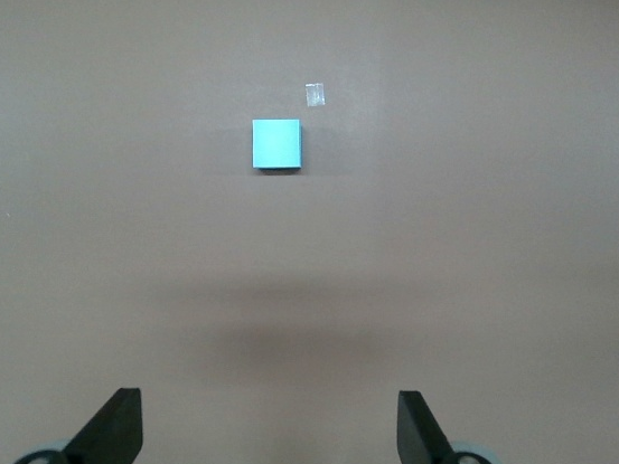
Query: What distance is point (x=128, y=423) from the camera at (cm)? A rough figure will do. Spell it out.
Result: fourteen centimetres
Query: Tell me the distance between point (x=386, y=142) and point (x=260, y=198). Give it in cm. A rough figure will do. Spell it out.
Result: nineteen centimetres
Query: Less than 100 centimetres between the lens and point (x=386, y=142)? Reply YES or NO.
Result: YES
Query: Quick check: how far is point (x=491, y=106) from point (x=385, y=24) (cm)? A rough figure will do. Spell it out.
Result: eighteen centimetres
